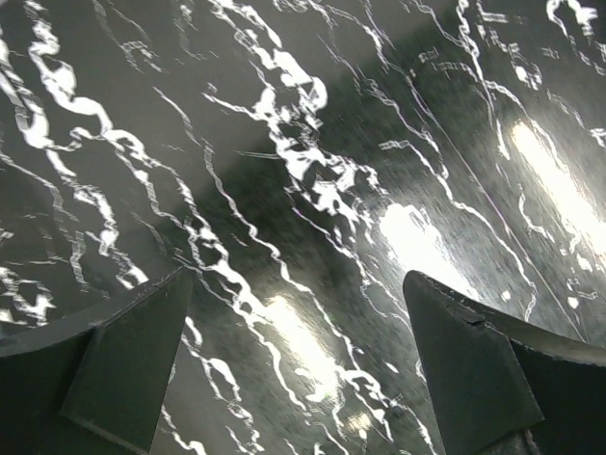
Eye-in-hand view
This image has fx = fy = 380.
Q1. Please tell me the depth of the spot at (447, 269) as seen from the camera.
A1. 28.2 centimetres.

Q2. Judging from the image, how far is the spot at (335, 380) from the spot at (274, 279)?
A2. 9.3 centimetres.

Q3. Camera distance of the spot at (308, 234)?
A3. 28.8 centimetres.

